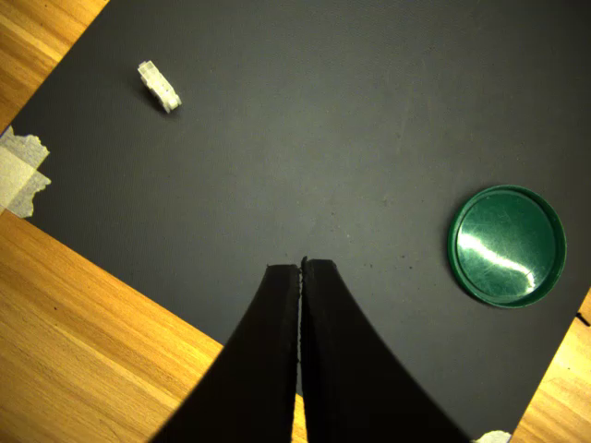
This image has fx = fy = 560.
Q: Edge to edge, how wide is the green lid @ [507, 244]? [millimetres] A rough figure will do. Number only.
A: 78
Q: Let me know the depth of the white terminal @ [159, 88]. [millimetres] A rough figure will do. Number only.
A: 341
